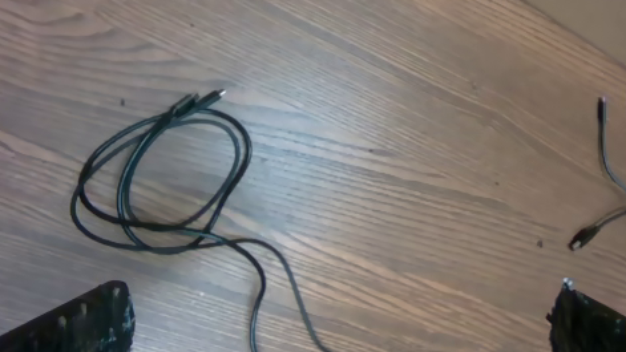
<question>How far does the spot at pixel x=238, y=335 lie from the point of view of this shot?
[A] 44.5 cm [B] 24.7 cm [C] 13.7 cm</question>
<answer>A</answer>
<question>Taking the spot at pixel x=103, y=288 as the closer one, how much farther is the spot at pixel x=390, y=60?
[A] 38.9 cm [B] 259.8 cm [C] 138.0 cm [D] 73.3 cm</question>
<answer>A</answer>
<question>When you look at this picture and think about how far things are from the camera, which would you say is nearer, the spot at pixel x=283, y=247 or the spot at pixel x=581, y=278?
[A] the spot at pixel x=581, y=278 [B] the spot at pixel x=283, y=247</question>
<answer>B</answer>
<question>depth from camera for the spot at pixel x=186, y=13
[A] 83.0 cm [B] 21.7 cm [C] 42.4 cm</question>
<answer>C</answer>
<question>How far from the camera would you say the spot at pixel x=309, y=16 is?
[A] 45.6 cm [B] 289.3 cm [C] 84.4 cm [D] 156.3 cm</question>
<answer>A</answer>
<question>Quick check: how far is the spot at pixel x=238, y=335 from the spot at pixel x=186, y=13?
[A] 20.3 cm [B] 32.1 cm</question>
<answer>B</answer>
